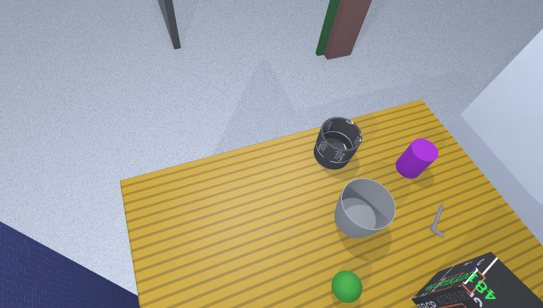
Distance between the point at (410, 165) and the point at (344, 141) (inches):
4.6 inches
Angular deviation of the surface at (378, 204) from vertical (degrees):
8 degrees
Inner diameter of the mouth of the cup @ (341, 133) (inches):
2.4 inches
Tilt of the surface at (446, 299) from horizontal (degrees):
90 degrees
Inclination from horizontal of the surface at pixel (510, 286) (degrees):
0 degrees
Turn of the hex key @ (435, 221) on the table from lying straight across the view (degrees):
56 degrees
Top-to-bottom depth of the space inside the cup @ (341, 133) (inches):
2.1 inches
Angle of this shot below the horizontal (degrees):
57 degrees
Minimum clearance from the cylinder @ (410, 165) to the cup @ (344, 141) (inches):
3.2 inches
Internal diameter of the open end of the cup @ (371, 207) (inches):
3.0 inches
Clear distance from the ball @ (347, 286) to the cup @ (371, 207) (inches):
2.1 inches
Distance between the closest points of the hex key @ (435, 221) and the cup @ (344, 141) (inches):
6.4 inches
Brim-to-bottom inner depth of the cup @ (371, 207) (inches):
2.1 inches
